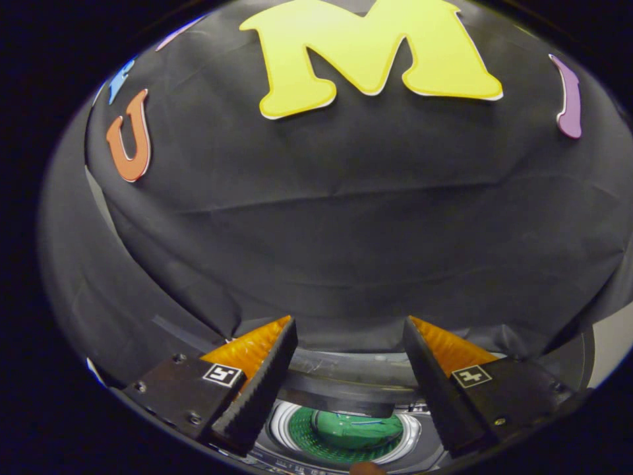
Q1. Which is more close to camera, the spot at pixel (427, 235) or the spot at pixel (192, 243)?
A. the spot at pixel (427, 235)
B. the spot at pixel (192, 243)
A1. A. the spot at pixel (427, 235)

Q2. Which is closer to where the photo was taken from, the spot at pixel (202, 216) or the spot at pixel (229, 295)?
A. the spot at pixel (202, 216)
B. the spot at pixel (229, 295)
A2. A. the spot at pixel (202, 216)

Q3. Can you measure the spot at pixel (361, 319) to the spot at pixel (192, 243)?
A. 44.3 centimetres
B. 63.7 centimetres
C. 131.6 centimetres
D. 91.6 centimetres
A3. B. 63.7 centimetres

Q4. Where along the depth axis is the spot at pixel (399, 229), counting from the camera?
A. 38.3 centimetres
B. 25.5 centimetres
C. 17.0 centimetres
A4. A. 38.3 centimetres

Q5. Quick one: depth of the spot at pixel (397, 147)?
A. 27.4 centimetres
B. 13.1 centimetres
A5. A. 27.4 centimetres

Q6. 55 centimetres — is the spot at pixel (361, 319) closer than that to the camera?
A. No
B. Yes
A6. A. No

